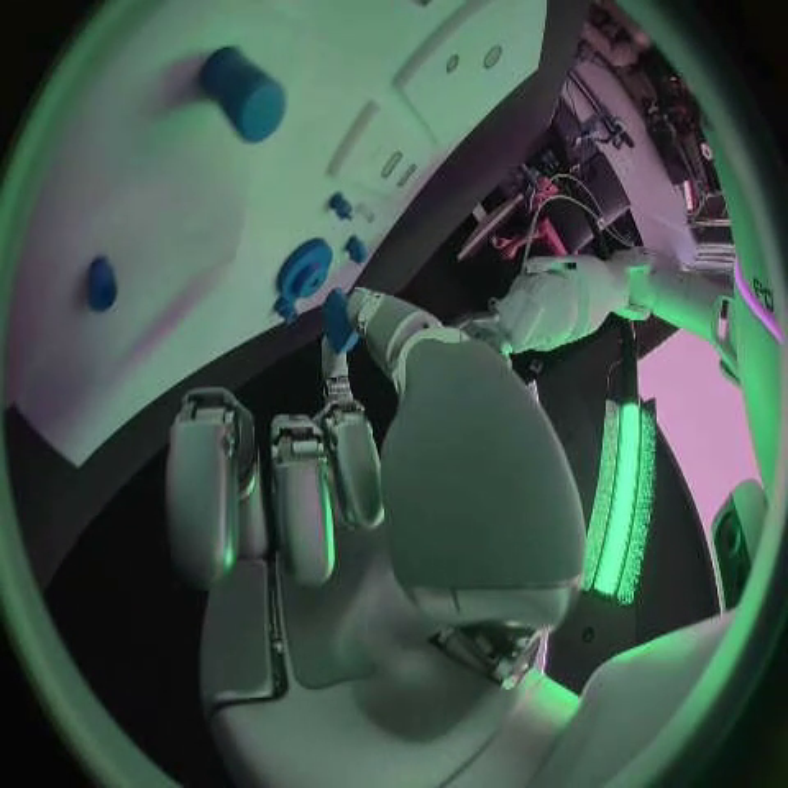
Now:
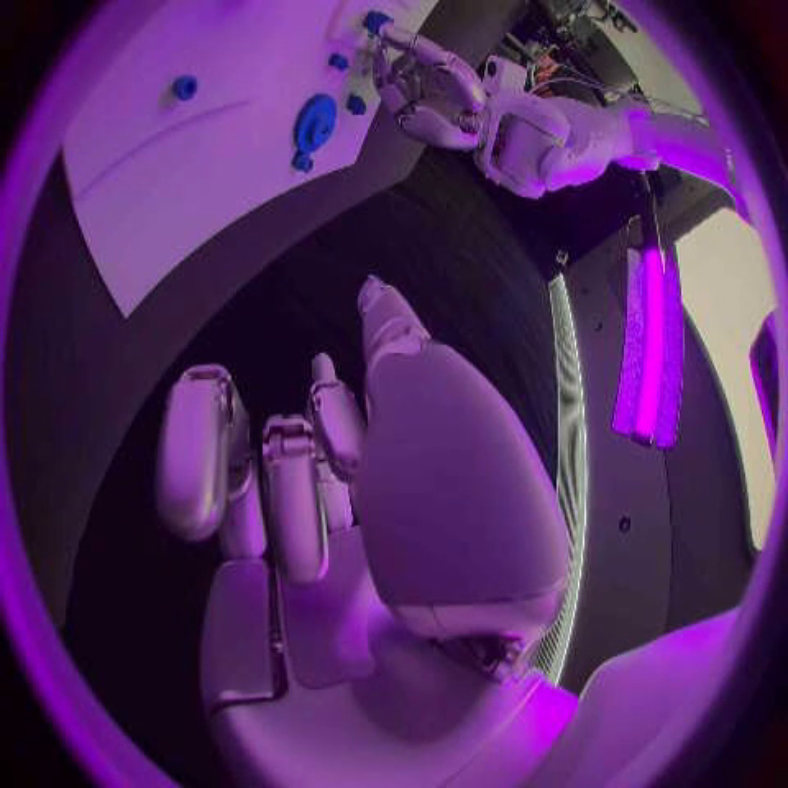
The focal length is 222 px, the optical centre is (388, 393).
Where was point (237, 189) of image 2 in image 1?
[200, 345]
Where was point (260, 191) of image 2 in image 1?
[229, 340]
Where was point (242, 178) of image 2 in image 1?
[206, 334]
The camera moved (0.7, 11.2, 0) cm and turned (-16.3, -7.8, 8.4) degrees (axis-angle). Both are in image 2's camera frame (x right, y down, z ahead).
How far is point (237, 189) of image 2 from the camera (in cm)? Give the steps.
In image 1: (200, 345)
Lens distortion: too large to triangulate
Estimated depth: about 15.8 cm
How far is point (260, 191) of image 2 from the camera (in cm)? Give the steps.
In image 1: (229, 340)
Lens distortion: too large to triangulate
Estimated depth: about 18.8 cm
